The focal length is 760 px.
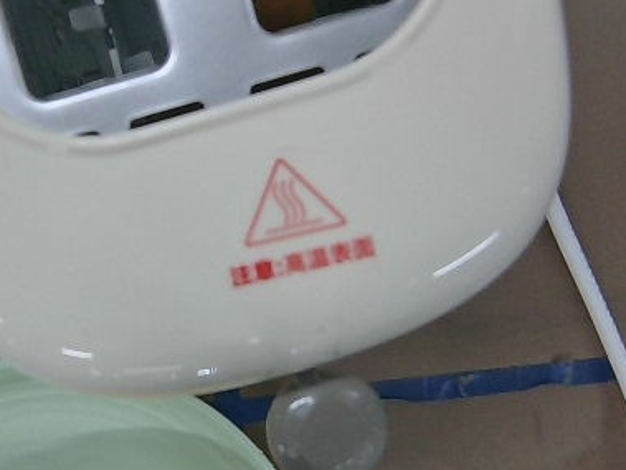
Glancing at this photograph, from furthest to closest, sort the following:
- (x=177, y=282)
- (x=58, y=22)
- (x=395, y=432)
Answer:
(x=395, y=432) > (x=58, y=22) > (x=177, y=282)

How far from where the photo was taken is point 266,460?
269 millimetres

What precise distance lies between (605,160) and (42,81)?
22.9 centimetres

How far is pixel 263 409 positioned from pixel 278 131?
18.1 centimetres

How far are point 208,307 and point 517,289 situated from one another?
0.193 m

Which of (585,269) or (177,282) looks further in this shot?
(585,269)

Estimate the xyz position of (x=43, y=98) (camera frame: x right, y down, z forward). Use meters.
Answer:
(-0.048, -0.025, 0.134)

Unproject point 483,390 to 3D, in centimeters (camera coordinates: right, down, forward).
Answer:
(6.5, 6.0, 30.1)

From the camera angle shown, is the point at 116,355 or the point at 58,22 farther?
the point at 58,22

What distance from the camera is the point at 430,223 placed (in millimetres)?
137

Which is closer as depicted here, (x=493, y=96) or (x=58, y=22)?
(x=493, y=96)

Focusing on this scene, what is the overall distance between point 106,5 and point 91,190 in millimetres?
55

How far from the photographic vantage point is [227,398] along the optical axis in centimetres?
29.2

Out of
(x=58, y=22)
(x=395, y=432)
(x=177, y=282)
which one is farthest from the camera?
(x=395, y=432)

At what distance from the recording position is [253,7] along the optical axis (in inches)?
5.43

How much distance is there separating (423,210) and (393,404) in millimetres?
176

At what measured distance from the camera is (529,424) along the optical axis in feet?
0.996

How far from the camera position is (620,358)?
0.302m

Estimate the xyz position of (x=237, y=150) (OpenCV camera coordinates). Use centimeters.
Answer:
(-1.3, -1.5, 13.2)

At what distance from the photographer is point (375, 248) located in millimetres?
135

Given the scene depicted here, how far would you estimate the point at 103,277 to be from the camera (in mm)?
131

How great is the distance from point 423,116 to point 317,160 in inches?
0.79

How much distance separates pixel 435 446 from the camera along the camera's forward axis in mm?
300
